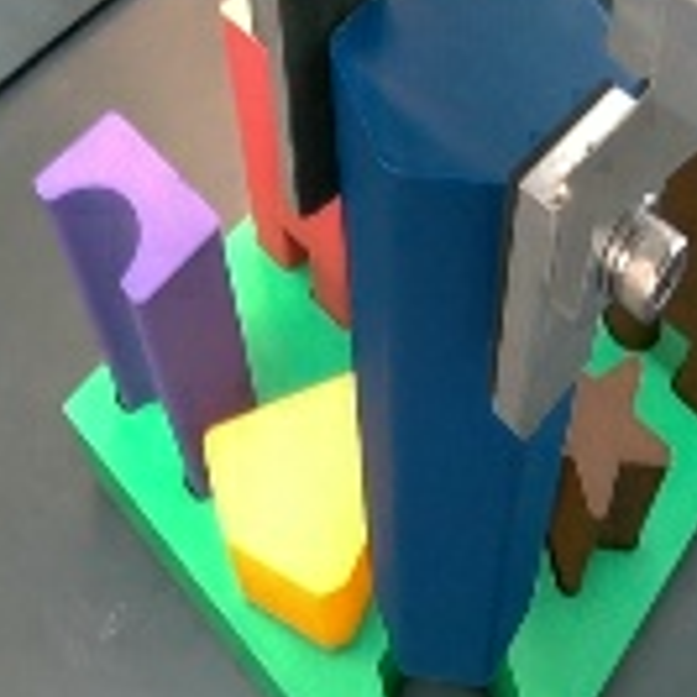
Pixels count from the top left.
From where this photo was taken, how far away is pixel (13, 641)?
Somewhere near 0.371m.
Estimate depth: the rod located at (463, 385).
0.149m.
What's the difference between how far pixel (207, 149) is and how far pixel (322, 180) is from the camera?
My estimate is 0.345m.
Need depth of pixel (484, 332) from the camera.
About 0.140m from the camera.
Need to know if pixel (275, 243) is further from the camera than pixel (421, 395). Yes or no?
yes
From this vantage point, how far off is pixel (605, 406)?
The camera is 0.291m from pixel (605, 406).
